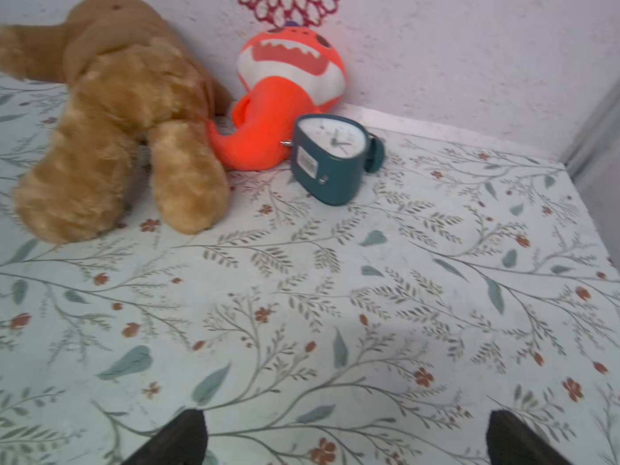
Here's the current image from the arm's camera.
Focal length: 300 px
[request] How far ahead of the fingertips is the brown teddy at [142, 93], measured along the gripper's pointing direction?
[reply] 23.0 centimetres.
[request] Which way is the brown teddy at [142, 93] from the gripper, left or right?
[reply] Left.
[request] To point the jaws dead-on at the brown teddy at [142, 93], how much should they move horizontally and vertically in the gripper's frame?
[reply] Left by 18.3 centimetres, up by 9.4 centimetres.
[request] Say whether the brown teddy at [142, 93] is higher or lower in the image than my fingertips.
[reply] Higher.
